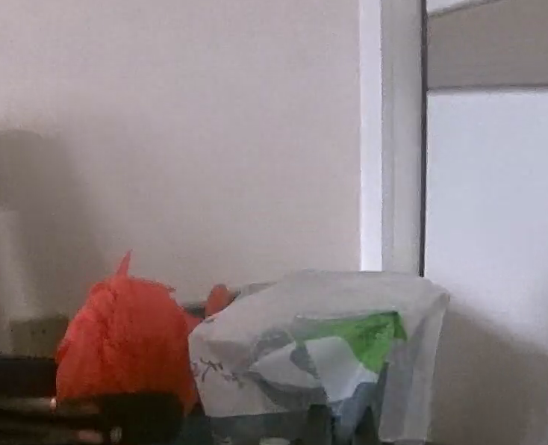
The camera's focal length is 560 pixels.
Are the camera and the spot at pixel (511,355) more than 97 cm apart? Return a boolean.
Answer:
False
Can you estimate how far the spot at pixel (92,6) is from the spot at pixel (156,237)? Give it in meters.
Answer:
Roughly 0.299 m in a straight line.
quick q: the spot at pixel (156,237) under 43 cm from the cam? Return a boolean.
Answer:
False
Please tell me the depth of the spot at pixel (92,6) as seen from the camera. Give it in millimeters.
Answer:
Looks like 615 mm.
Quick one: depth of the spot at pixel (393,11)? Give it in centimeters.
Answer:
About 64.0 cm.
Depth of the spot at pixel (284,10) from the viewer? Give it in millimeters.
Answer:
Estimated at 663 mm.
